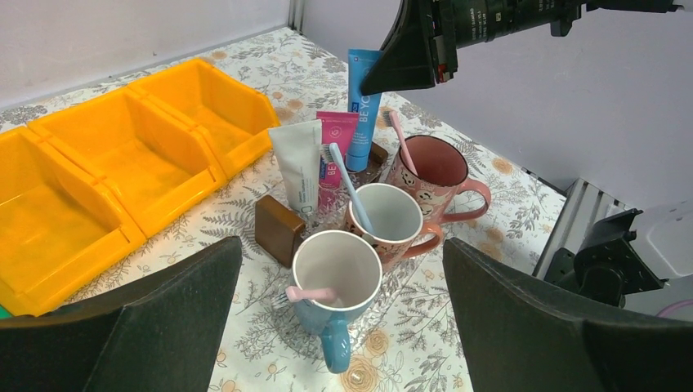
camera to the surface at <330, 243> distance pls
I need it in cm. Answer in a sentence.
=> In camera coordinates, the surface at <330, 243> has a depth of 34.8 cm.
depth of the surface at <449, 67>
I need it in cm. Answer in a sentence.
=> From the lens, the surface at <449, 67> is about 34.6 cm away.
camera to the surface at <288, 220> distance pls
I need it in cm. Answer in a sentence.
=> The z-distance from the camera to the surface at <288, 220> is 37.4 cm.
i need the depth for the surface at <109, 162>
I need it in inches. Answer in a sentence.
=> Looking through the camera, the surface at <109, 162> is about 18.5 in away.
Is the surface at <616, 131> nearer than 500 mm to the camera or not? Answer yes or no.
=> no
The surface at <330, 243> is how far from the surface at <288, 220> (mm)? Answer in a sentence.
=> The surface at <330, 243> lies at a distance from the surface at <288, 220> of about 58 mm.
